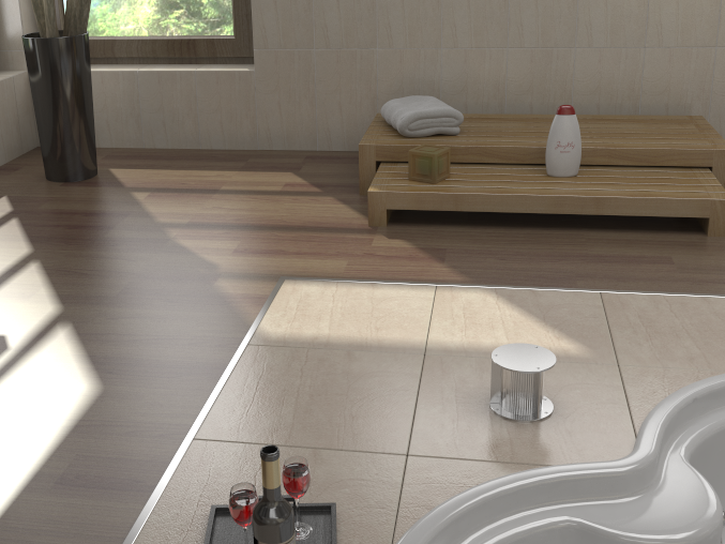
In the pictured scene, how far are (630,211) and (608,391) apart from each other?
1.22 m

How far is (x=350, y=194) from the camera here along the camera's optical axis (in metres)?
3.98

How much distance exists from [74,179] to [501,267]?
2.10 metres

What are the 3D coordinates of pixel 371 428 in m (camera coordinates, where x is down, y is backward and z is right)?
(0.36, -2.22, 0.02)

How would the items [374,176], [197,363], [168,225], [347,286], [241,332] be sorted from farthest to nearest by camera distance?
[374,176], [168,225], [347,286], [241,332], [197,363]

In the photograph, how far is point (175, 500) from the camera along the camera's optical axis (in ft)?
6.43

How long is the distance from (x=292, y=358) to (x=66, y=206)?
1.76 meters

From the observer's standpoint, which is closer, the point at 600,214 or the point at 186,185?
the point at 600,214

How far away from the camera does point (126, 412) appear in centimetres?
229

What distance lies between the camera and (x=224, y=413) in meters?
2.29

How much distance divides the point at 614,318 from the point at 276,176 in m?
1.94

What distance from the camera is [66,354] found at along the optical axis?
259 centimetres

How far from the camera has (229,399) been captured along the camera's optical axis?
2.35 meters

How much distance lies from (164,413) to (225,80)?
8.79 ft

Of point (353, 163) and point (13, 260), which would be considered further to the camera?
point (353, 163)

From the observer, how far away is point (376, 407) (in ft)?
7.59

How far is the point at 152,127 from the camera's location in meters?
4.77

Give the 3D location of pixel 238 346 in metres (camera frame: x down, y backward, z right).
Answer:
(0.21, -2.63, -0.35)

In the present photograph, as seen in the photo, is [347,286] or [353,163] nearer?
[347,286]

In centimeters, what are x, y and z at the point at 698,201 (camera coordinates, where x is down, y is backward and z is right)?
(-25, -339, 118)

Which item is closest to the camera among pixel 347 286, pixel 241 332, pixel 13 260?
pixel 241 332

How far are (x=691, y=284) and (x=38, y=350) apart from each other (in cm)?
198

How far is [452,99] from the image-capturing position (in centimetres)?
451
